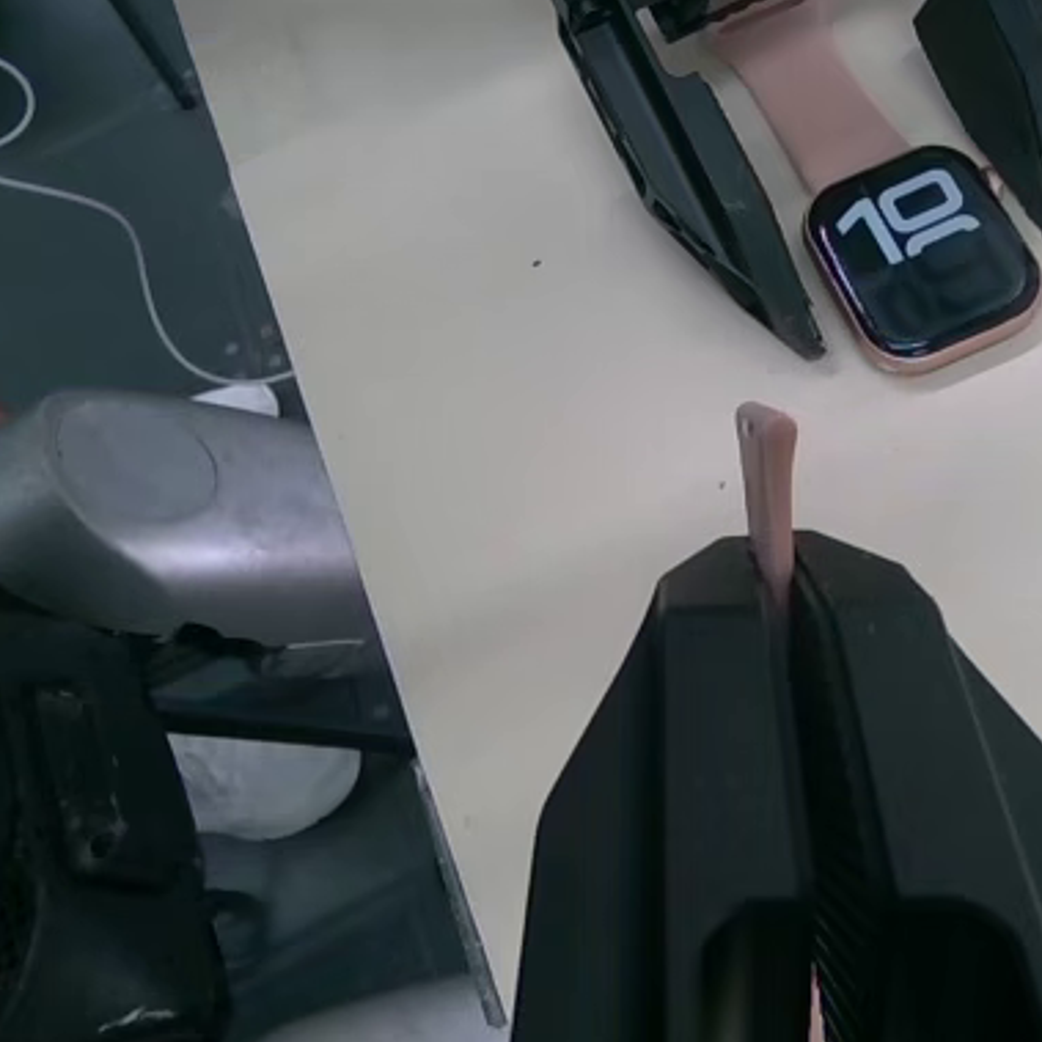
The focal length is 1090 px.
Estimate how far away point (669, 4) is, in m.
0.209
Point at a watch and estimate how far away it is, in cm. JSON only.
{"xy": [927, 268], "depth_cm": 19.0}
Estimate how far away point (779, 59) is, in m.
0.229
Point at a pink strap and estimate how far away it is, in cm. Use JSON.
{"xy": [782, 50], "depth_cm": 23.0}
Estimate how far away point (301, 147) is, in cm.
24.8
